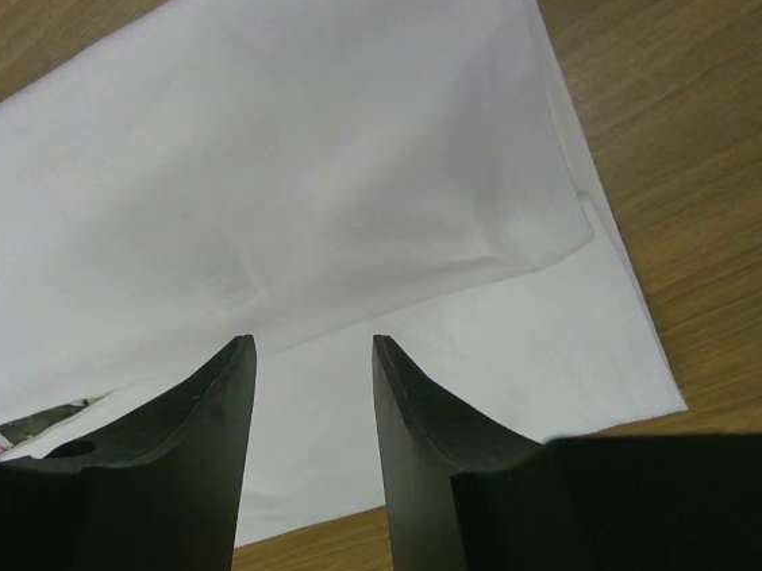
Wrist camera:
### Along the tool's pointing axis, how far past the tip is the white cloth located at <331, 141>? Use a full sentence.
The fingertips would draw level with the white cloth located at <331, 141> after a forward move of 8.0 cm.

